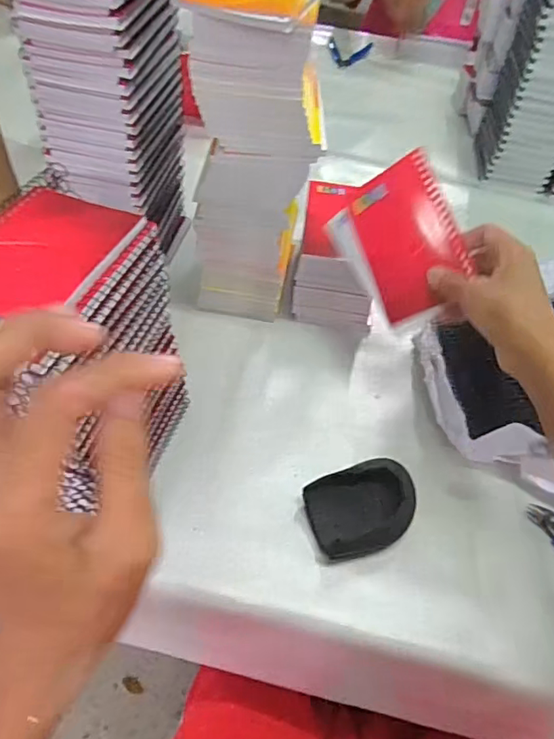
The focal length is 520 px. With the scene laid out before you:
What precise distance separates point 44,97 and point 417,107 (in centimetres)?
64.4

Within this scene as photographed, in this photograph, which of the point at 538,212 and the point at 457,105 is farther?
the point at 457,105

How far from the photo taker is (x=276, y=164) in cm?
41.8

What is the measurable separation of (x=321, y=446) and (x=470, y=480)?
129 mm

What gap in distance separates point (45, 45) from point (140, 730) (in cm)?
105.5

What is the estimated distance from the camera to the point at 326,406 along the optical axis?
0.489 metres

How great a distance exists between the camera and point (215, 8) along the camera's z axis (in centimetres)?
33.4

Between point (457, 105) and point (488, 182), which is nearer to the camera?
point (488, 182)

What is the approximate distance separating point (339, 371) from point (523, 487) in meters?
0.191

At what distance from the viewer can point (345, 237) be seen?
468 mm

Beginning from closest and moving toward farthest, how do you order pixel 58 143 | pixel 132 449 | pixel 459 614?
pixel 132 449, pixel 459 614, pixel 58 143

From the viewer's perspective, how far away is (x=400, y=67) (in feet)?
3.177

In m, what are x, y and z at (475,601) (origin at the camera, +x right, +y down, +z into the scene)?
(0.147, 0.172, 0.387)

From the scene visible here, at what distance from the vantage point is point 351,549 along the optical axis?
0.395 metres

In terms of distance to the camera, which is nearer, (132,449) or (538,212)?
(132,449)

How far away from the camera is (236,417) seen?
47.1cm

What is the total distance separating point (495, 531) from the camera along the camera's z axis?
0.421m

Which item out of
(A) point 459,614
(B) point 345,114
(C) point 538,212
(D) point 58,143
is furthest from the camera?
(B) point 345,114

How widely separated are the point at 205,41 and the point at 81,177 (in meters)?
0.193

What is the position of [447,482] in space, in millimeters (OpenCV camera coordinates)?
(144, 95, 442)

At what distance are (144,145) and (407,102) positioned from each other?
59.2cm

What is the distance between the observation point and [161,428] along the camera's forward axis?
1.419ft

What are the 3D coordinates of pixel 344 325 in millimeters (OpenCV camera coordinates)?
(71, -47, 550)
